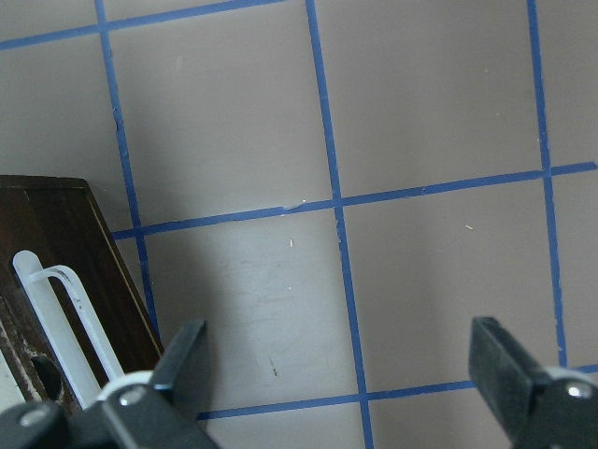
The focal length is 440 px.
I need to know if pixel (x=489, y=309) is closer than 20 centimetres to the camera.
No.
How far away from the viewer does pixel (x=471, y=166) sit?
48.8 centimetres.
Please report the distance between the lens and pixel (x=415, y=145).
48.7 centimetres.
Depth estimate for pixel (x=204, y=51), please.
48.4 centimetres.
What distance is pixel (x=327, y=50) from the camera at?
48.0 centimetres.
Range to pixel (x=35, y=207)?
39.9 centimetres.
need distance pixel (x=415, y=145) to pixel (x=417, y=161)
1.8 centimetres.
